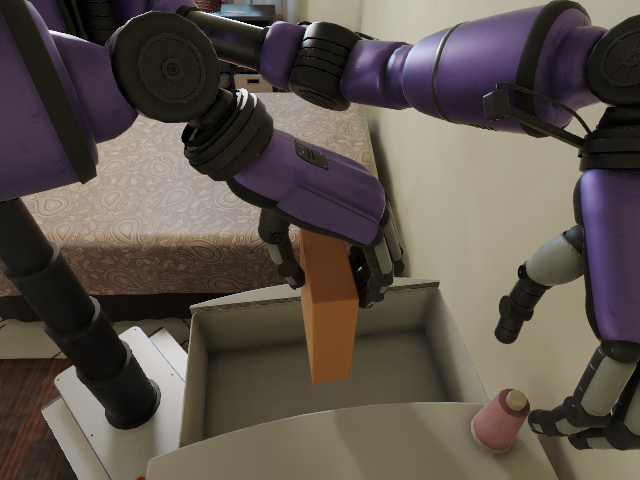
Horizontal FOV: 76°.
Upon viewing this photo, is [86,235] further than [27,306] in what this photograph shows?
No

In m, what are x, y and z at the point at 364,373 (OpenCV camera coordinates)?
(0.095, 0.284, 0.865)

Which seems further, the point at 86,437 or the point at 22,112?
the point at 86,437

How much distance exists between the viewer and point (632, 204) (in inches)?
14.29

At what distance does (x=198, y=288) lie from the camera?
2.002 meters

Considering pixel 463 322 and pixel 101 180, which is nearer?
pixel 463 322

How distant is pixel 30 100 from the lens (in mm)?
252

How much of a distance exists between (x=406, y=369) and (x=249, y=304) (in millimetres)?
365

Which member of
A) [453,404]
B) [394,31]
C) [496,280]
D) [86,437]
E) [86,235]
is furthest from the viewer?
[394,31]

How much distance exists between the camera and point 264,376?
2.818ft

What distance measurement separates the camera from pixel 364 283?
54.2 centimetres

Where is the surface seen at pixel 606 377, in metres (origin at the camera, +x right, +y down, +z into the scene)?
(0.248, 0.119, 0.351)

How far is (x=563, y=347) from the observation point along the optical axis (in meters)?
0.724

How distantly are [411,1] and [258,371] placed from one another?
1738 millimetres

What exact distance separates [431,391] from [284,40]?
72.9 cm

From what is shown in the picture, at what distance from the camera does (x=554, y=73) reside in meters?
0.417

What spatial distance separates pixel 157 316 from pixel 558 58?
7.044 feet

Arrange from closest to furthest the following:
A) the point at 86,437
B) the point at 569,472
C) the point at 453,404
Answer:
1. the point at 453,404
2. the point at 569,472
3. the point at 86,437

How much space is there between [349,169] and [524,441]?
1.562 ft

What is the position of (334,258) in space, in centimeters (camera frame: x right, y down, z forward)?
(1.9, 2.5, 54.3)

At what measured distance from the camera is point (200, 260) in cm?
186.8

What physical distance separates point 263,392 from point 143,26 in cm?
71.3

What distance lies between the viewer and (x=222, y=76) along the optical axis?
3568mm
